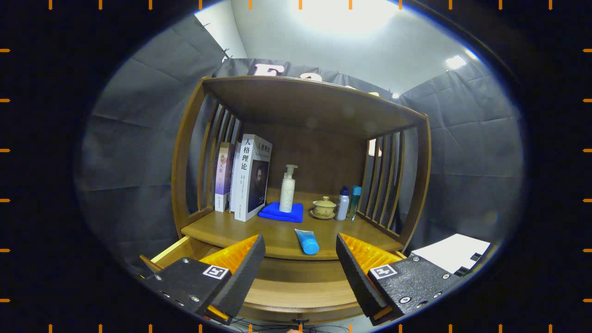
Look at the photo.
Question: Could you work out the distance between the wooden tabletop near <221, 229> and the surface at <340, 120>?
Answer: ~48.6 cm

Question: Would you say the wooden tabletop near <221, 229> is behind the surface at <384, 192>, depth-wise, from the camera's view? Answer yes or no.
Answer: No.

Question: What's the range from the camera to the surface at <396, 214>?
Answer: 103.2 cm.

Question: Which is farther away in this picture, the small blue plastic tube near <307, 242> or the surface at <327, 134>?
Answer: The surface at <327, 134> is more distant.

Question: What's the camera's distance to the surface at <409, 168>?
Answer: Around 101.2 cm.

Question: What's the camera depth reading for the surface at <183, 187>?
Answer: That's 24.9 cm.

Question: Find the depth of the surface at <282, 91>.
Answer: It's 29.4 cm away.

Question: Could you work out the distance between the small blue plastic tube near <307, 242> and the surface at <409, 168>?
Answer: Close to 117.3 cm.

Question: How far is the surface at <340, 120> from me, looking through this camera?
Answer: Close to 44.3 cm.

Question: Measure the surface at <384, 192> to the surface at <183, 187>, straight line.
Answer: Looks like 56.3 cm.

